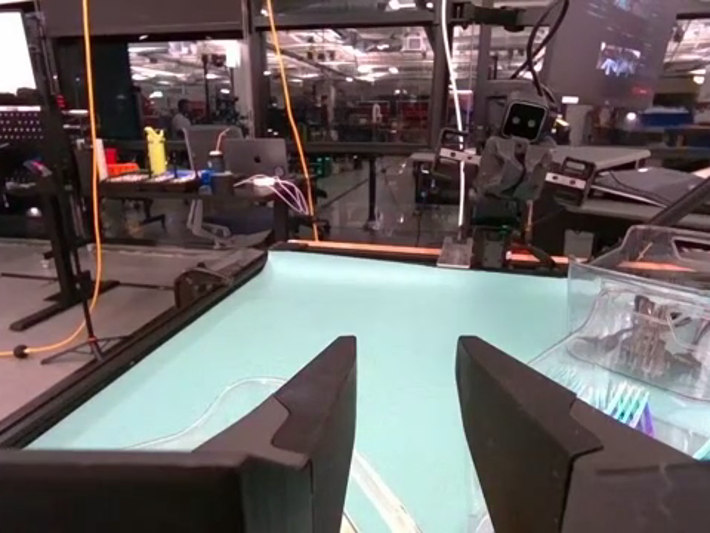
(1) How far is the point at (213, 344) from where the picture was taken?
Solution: 20.8 inches
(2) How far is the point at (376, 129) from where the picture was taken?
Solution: 130.4 inches
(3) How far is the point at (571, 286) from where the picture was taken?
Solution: 19.6 inches
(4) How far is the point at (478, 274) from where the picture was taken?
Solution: 29.7 inches
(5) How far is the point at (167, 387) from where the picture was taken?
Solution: 17.5 inches
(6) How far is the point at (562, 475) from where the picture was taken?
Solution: 2.4 inches
